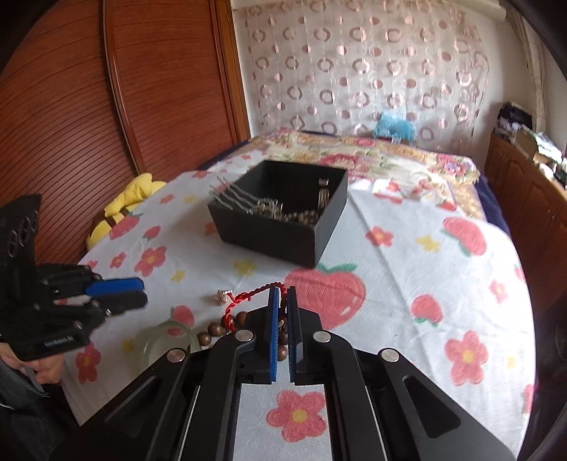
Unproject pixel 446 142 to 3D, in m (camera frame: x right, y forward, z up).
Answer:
(1.449, 1.384, 0.859)

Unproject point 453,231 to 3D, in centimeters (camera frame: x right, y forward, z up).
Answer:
(23.5, 23.3, 1.1)

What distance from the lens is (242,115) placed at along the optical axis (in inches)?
79.05

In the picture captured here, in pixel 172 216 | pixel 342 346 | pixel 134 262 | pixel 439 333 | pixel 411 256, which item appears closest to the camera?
pixel 342 346

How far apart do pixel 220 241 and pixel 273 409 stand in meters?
0.203

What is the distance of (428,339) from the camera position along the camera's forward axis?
0.474ft

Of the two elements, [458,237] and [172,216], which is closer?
[458,237]

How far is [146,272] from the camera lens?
24.3cm

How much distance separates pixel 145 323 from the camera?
0.617ft

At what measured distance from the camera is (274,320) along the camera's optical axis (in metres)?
0.089

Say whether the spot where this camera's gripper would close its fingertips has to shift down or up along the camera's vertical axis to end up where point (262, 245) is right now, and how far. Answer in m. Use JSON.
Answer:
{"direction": "up", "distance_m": 0.029}

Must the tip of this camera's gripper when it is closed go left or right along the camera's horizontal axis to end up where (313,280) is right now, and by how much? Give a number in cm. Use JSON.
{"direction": "right", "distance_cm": 2.9}

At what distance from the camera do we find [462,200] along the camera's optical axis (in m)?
0.710

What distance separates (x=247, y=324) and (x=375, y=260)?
0.573 feet

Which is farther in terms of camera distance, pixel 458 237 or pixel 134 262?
pixel 134 262

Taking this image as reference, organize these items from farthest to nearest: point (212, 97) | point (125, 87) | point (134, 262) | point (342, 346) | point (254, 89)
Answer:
point (254, 89), point (212, 97), point (125, 87), point (134, 262), point (342, 346)

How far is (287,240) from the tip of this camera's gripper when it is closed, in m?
0.086

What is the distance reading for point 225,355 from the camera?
6.6 centimetres

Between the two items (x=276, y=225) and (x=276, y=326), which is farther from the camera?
(x=276, y=225)

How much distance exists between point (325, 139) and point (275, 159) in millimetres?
425

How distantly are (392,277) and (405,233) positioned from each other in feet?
0.246

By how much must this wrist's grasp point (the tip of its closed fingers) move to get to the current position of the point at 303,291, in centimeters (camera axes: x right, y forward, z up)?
(1.9, 7.4, -1.3)

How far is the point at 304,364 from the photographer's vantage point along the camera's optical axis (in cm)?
6.9

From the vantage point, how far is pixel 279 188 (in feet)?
1.051

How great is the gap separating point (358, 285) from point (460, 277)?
0.413 ft

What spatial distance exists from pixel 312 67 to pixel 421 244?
6.646ft

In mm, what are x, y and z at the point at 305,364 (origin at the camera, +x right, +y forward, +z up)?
(8, 70, -45)
